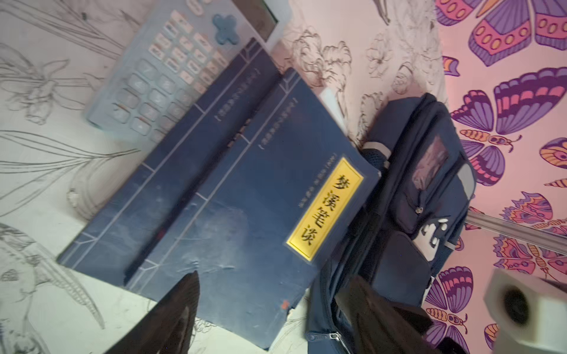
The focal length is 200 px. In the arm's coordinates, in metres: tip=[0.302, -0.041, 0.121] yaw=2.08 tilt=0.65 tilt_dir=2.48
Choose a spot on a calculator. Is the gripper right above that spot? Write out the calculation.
Calculator: pixel (159, 82)
Where the gripper would land: (223, 227)
Gap right in the picture: about -0.027 m
Gap up in the picture: about 0.097 m
Picture right, in the arm's axes = (cos(yaw), sin(yaw)) = (cos(2.08), sin(2.08)) = (-0.487, 0.873)
Picture up, in the arm's axes = (-sin(yaw), cos(yaw)) = (-0.873, -0.487)
Move = gap right * picture right + gap up * picture up = -0.027 * (-0.487, 0.873) + 0.097 * (-0.873, -0.487) = (-0.072, -0.071) m
New position = tip + move = (0.302, -0.041) + (-0.072, -0.071) = (0.230, -0.112) m
Distance to move = sqrt((-0.072)^2 + (-0.071)^2) = 0.101 m
Lined up (within 0.02 m)? 0.101 >= 0.02, so no
